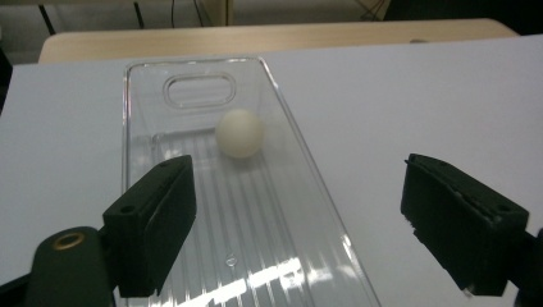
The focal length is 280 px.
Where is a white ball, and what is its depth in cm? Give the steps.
Location: (240, 127)
Edge pixels: (215, 133), (263, 133)
Apparent span = 263 - 215 = 48 px
Physical span ≈ 4.0 cm
Distance from the camera = focal length · physical span / apparent span = 280 · 4.0 / 48 = 23.3 cm
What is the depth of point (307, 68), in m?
0.342
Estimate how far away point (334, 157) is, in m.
0.261
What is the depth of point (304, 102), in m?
0.303
